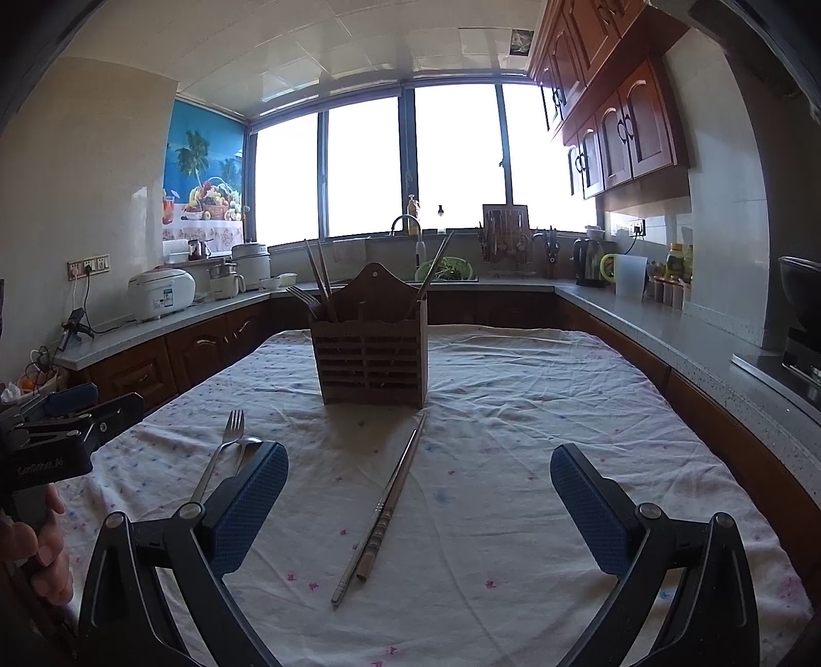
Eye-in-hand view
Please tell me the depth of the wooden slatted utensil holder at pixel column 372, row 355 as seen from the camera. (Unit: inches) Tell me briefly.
Roughly 16 in from the viewpoint.
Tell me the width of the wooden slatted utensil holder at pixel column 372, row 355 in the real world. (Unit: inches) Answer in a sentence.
I'd say 6 in.
